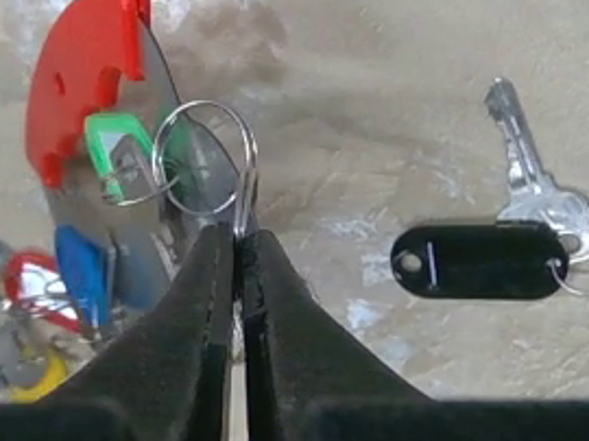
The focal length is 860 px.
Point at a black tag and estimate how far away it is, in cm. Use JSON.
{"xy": [441, 260], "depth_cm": 24.2}
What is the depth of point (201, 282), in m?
0.117
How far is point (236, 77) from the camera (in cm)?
25.9
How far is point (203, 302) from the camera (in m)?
0.108
